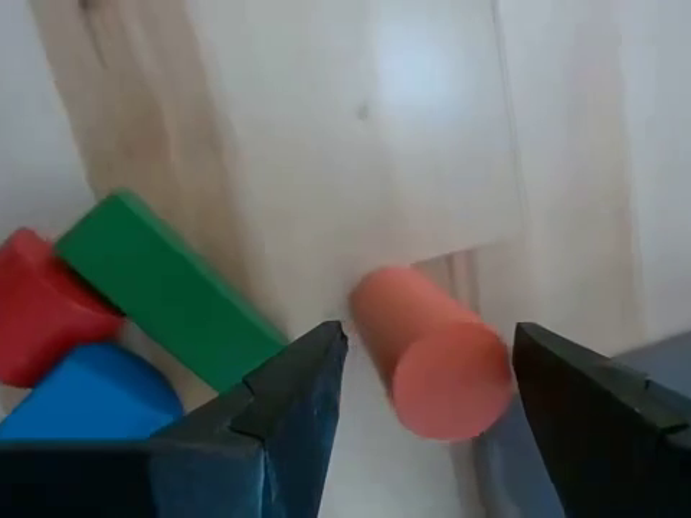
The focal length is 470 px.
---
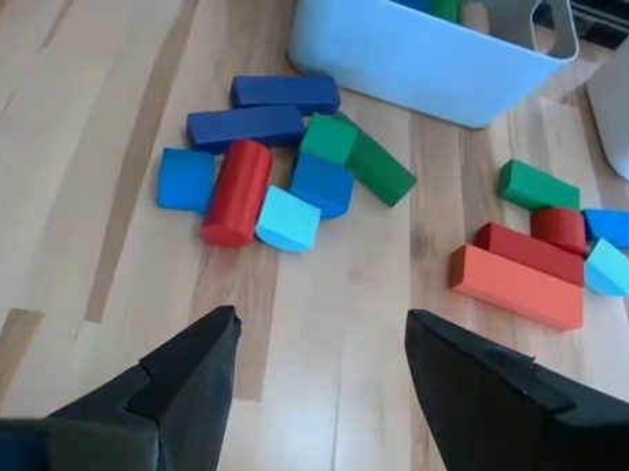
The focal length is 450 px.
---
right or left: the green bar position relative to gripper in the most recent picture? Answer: right
